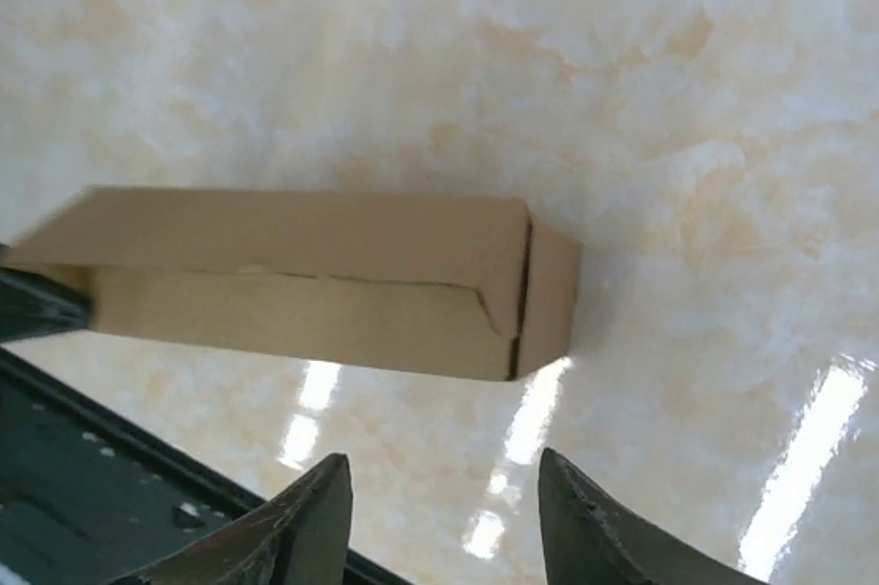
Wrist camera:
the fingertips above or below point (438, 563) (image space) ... above
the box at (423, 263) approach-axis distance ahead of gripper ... 5.5 cm
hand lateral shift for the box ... left by 0.6 cm
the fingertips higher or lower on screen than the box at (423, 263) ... lower
